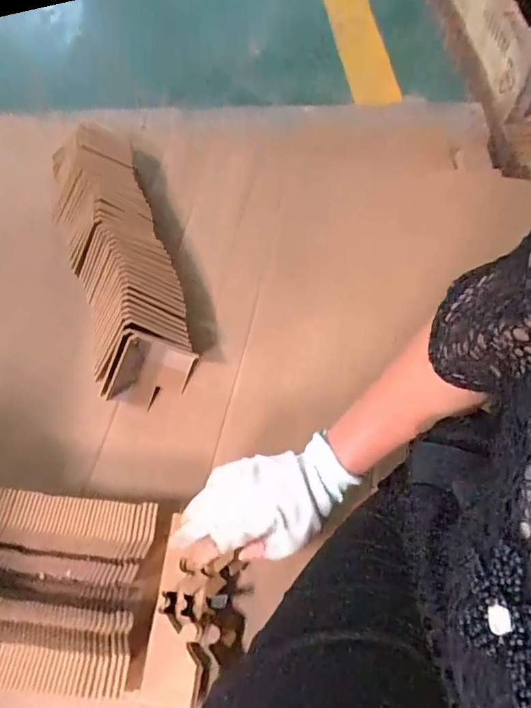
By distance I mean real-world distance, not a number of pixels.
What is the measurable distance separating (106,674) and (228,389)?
1.073 feet

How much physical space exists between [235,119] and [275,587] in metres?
0.773

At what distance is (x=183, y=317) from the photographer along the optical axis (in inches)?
24.37

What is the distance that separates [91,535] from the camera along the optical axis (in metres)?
0.483

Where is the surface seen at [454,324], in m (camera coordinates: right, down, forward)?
(0.112, -0.018, 0.297)

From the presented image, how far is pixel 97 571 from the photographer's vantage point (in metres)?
0.493

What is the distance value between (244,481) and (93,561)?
0.577 feet

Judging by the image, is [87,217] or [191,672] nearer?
[191,672]

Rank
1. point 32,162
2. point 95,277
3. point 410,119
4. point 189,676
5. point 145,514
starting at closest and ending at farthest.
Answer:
point 189,676 → point 145,514 → point 95,277 → point 410,119 → point 32,162

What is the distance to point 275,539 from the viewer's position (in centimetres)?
44.7

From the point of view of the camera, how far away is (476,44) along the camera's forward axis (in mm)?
1226

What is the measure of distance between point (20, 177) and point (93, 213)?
39.5cm

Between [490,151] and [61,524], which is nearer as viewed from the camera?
[61,524]

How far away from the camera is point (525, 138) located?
884 millimetres

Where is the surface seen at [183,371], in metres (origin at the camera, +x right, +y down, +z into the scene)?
(-0.105, 0.022, 0.638)

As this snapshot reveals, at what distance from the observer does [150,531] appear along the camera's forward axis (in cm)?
48.2

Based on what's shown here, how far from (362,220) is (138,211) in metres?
0.415

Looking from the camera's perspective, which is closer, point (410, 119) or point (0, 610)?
point (0, 610)

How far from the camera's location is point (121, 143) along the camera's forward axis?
30.79 inches

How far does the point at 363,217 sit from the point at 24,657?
0.789 metres

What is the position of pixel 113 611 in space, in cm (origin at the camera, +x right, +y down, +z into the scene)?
(-14.3, 24.2, 46.9)

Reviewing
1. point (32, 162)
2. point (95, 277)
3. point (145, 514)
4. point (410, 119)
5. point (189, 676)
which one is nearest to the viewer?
point (189, 676)

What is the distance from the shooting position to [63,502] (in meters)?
0.498
